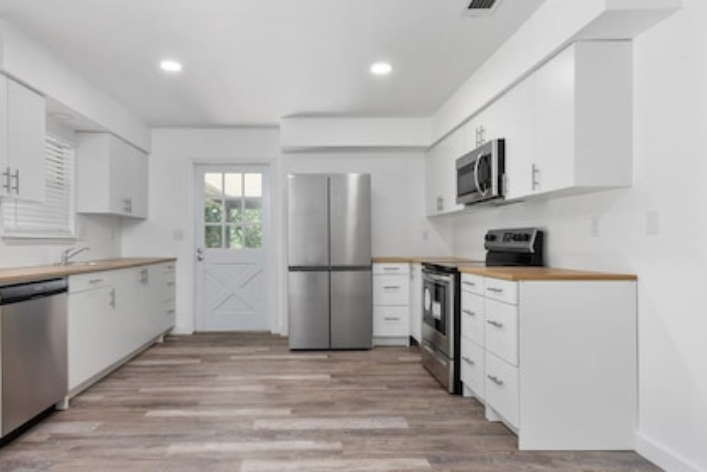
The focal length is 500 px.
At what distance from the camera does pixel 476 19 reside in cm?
311

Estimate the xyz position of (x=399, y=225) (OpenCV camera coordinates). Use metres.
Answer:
(0.52, -0.13, 5.99)

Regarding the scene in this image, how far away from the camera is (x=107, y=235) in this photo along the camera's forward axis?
17.1ft

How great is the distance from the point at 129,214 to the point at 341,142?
2.38 meters

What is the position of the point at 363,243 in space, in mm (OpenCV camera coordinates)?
(83, 80, 5098)

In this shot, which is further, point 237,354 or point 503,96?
point 237,354

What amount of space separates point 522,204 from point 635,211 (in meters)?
1.38

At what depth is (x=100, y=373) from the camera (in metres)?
3.67

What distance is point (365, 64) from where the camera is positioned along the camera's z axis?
3.83m

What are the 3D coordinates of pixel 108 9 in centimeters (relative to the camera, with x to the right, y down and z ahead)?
(-141, -130, 277)

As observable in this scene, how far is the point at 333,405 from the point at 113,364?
1.92 metres

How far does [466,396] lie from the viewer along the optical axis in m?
3.54

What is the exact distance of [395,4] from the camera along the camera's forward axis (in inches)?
113

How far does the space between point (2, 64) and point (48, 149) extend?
141cm

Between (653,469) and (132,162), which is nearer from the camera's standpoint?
(653,469)

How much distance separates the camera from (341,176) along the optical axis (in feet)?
16.6

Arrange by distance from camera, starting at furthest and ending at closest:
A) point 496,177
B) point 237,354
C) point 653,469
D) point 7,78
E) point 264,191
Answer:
1. point 264,191
2. point 237,354
3. point 496,177
4. point 7,78
5. point 653,469

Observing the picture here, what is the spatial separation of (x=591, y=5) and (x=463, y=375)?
2.33 m

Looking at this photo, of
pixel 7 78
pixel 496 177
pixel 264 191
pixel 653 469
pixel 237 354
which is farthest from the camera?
pixel 264 191

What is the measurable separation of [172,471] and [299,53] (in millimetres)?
2752

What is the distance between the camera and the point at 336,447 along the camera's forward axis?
2612 millimetres

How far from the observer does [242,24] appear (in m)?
3.03

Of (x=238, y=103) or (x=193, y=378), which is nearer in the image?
(x=193, y=378)
